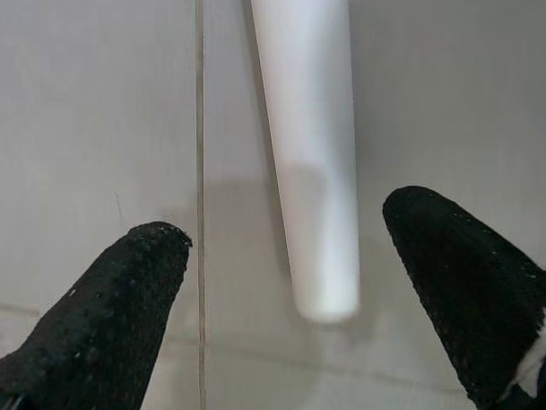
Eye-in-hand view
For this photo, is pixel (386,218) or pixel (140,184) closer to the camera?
Pixel (386,218).
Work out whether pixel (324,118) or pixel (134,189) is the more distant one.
Pixel (134,189).
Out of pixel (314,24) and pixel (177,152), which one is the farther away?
Pixel (177,152).
